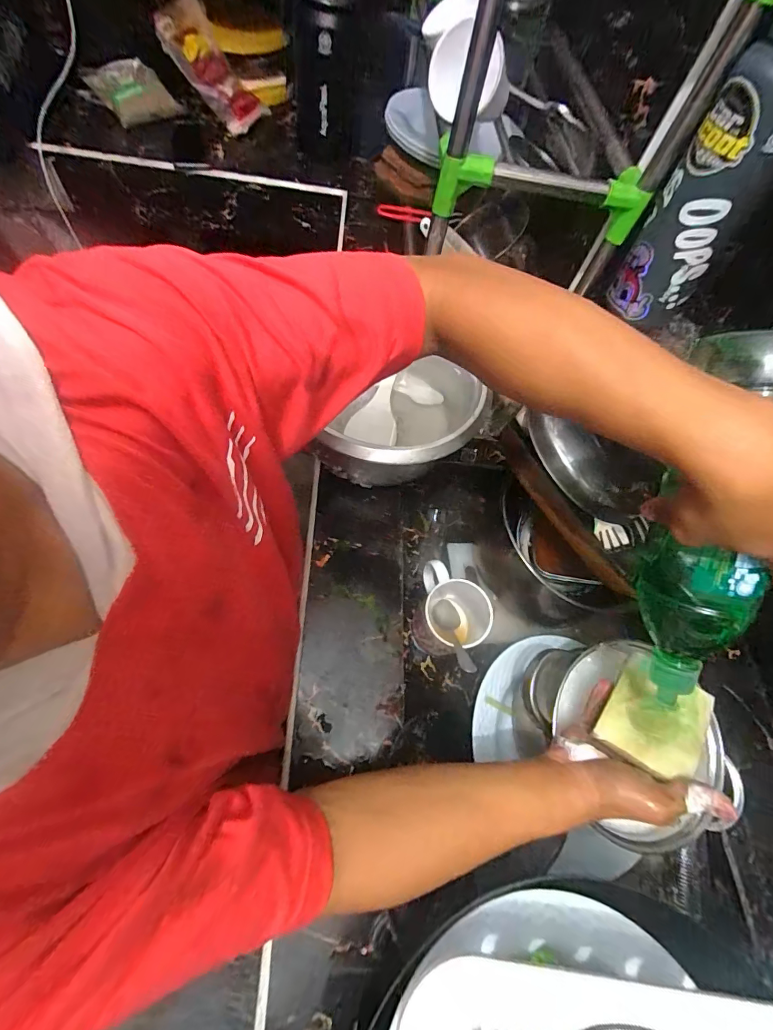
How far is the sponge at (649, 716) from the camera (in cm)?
38.1
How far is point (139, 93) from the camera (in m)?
0.903
